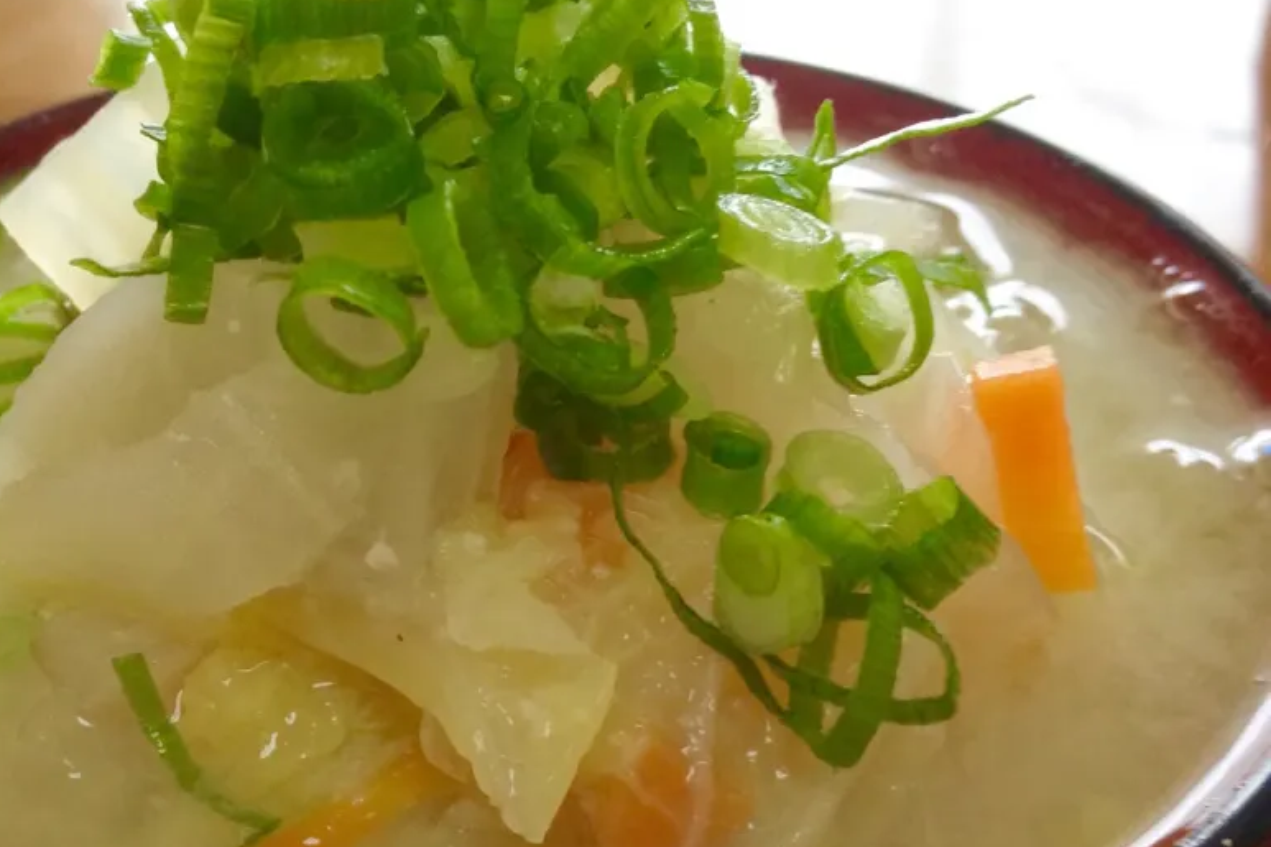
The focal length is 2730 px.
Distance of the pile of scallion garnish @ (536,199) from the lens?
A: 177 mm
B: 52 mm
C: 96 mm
A: 177 mm
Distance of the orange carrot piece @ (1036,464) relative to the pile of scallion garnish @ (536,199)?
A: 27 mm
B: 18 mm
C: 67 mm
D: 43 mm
D: 43 mm
